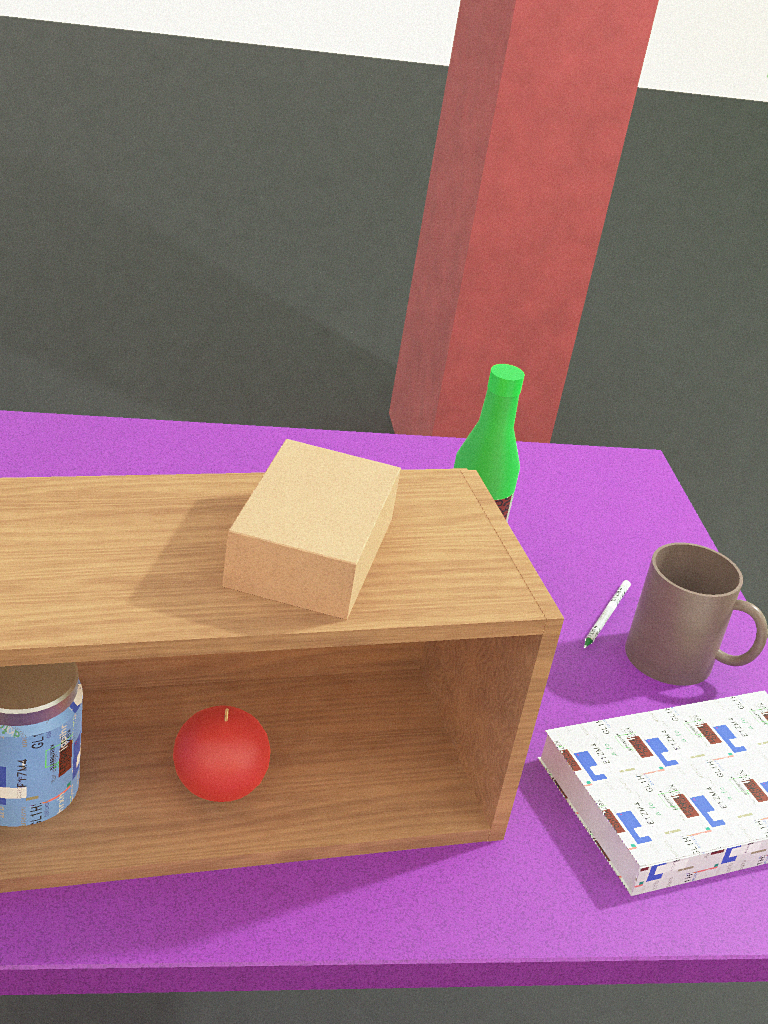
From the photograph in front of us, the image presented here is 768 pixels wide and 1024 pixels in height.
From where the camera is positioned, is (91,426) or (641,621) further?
(91,426)

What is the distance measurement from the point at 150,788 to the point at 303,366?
2.210m

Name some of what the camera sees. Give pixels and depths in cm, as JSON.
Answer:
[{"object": "book", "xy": [670, 788], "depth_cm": 112.7}, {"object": "mug", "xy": [686, 619], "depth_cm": 125.2}]

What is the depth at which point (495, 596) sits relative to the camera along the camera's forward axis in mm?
989

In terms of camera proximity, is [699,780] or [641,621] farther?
[641,621]

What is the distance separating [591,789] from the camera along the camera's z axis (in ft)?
3.651

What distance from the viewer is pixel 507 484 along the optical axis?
4.228ft

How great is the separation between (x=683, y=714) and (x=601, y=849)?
16.3 centimetres

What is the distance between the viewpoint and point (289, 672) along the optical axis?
119.7 cm

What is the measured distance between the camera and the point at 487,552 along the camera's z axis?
1.034 m

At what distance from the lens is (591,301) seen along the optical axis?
3.766m

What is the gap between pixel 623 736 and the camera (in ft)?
3.845

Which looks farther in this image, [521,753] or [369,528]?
[521,753]

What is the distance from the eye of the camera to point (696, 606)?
1243 mm

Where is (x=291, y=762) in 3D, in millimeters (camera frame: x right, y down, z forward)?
(-73, 197, 1114)

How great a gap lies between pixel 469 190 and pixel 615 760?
1.530 meters

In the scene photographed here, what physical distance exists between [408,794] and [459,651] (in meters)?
0.121

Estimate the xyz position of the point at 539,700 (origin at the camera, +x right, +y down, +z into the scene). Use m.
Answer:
(0.112, 0.136, 1.019)
